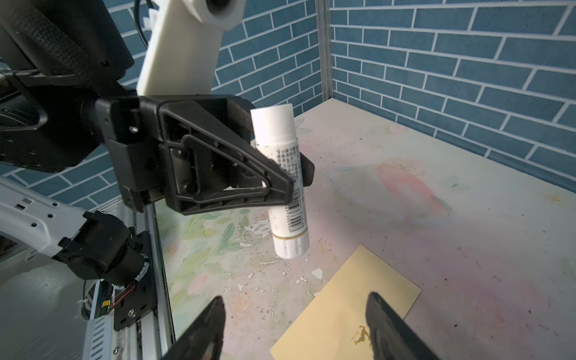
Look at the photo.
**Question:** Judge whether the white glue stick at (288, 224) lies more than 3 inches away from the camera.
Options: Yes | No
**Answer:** Yes

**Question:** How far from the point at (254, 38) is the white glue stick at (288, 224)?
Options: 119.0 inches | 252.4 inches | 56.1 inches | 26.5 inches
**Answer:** 26.5 inches

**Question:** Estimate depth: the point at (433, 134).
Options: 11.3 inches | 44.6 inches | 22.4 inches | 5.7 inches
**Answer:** 22.4 inches

